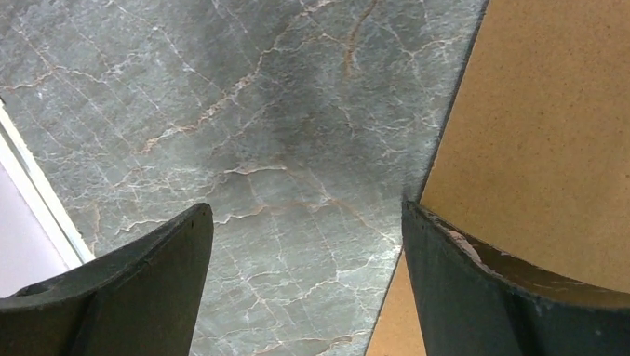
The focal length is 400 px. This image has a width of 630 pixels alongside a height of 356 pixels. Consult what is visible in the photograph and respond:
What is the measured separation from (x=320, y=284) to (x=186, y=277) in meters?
0.076

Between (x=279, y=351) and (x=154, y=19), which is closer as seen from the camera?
(x=154, y=19)

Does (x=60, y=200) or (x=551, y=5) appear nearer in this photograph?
(x=551, y=5)

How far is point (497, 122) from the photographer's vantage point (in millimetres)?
127

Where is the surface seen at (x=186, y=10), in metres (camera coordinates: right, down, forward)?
(-0.041, -0.054, 0.127)

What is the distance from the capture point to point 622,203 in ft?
0.431

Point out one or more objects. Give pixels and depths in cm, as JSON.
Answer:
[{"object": "board", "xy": [581, 105], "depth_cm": 12.0}]

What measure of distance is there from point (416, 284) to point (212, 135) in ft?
0.293

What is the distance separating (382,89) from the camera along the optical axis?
0.424 ft

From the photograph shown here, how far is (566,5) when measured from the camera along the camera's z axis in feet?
0.353

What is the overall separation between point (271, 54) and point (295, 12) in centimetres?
1.6

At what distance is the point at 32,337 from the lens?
2.12 inches

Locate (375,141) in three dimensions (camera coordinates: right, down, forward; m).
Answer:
(0.021, -0.013, 0.139)

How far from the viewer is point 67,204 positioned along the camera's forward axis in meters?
0.182

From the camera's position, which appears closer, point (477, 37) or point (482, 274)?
point (482, 274)

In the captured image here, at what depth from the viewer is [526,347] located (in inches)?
2.58

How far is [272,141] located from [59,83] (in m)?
0.085

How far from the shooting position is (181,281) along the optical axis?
0.370ft
